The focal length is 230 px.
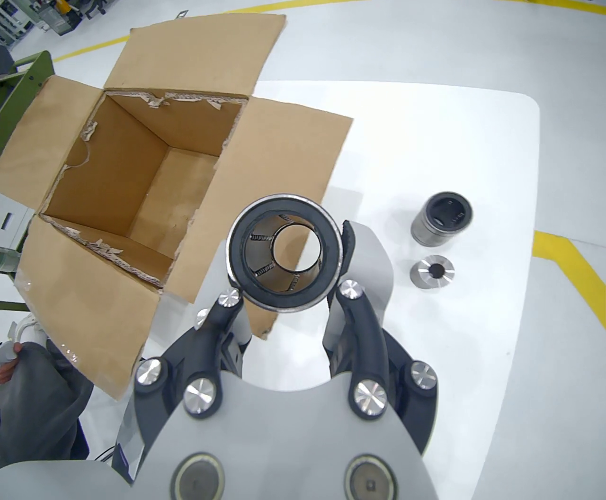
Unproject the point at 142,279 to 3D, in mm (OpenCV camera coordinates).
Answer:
(-165, 41, 240)

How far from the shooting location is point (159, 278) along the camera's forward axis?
24.2cm

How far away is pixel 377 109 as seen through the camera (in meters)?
0.381

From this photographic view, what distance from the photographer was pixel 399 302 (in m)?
0.302

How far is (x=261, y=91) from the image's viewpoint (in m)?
0.468

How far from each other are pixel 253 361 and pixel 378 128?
42.6cm

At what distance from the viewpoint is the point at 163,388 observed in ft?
0.218

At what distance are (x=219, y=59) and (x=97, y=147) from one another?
0.271 metres

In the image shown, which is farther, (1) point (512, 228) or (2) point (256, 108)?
(1) point (512, 228)

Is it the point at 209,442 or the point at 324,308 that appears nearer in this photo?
the point at 209,442

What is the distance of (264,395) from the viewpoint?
0.058m

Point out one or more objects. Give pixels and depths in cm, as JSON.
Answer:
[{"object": "box", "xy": [141, 156], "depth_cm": 44.0}, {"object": "small disc", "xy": [432, 271], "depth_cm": 25.8}, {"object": "bearing", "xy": [251, 266], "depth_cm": 10.5}]

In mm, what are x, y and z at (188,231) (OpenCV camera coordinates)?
(-109, -10, 230)

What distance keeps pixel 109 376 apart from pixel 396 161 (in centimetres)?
45.8

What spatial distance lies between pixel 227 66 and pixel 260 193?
0.178 meters

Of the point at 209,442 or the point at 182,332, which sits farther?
the point at 182,332

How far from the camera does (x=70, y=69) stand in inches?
93.72

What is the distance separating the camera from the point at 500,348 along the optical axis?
0.254m
